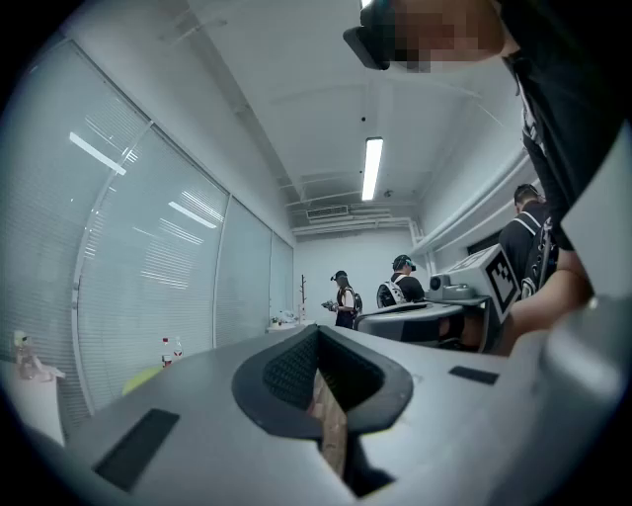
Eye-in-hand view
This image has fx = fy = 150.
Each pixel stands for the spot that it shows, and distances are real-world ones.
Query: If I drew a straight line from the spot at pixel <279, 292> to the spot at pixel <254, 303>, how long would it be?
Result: That's roughly 0.86 m.
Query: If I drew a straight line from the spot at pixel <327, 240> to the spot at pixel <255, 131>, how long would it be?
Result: That's roughly 2.85 m.
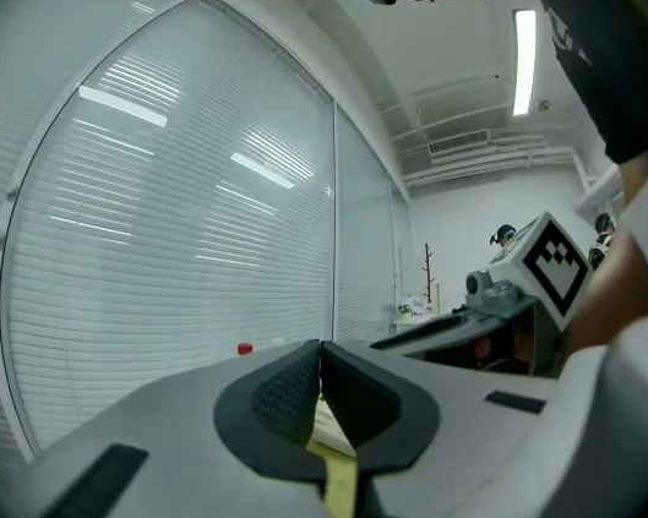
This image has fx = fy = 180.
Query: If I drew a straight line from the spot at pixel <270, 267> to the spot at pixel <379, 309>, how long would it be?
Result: That's roughly 1.09 m.
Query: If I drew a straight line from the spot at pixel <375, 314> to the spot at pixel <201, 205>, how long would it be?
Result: That's roughly 1.33 m.
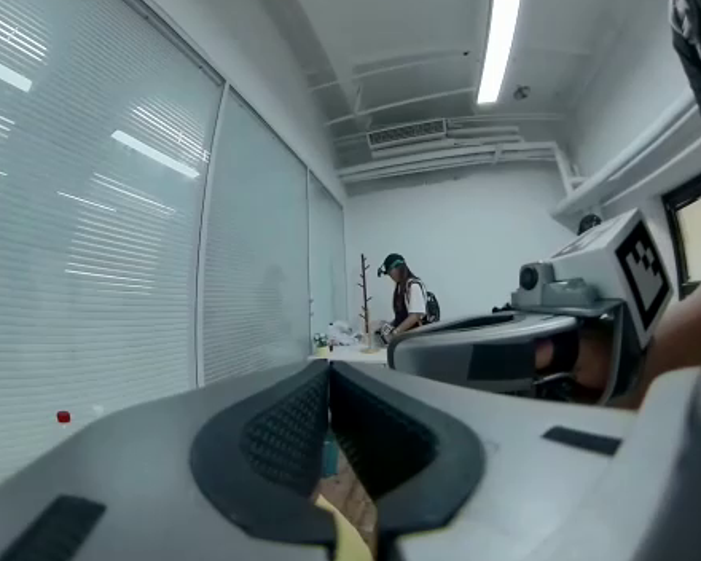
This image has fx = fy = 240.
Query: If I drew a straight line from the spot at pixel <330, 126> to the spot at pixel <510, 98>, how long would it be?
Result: That's roughly 2.30 m.
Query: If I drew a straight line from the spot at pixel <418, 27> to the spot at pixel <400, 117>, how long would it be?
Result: That's roughly 1.20 m.
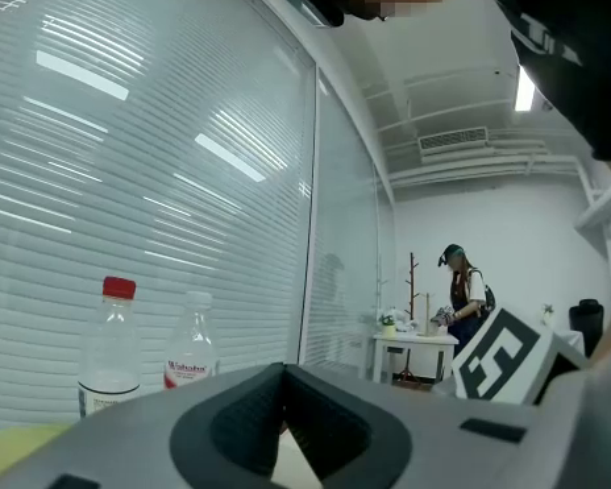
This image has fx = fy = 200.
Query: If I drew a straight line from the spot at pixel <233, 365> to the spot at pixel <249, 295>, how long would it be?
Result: That's roughly 0.19 m.
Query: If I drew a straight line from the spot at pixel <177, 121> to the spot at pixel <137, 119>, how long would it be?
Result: That's roughly 0.09 m.
